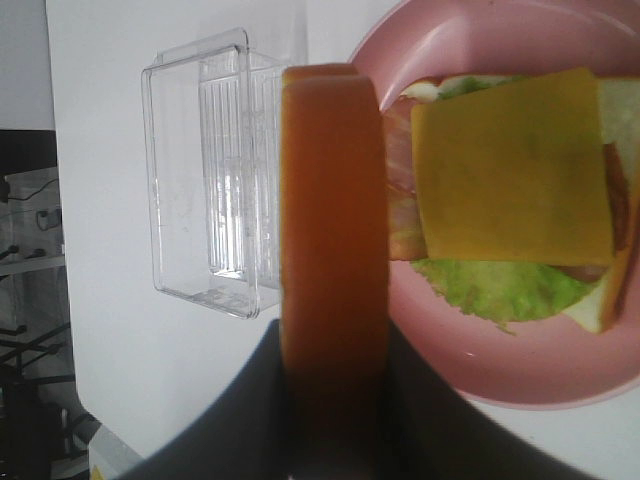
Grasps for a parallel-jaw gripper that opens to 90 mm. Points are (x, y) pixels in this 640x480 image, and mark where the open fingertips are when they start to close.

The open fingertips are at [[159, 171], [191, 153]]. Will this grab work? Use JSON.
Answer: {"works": true}

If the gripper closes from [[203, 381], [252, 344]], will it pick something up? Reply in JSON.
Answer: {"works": false, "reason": "misses"}

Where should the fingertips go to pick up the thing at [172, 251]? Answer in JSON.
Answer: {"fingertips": [[158, 172], [198, 178]]}

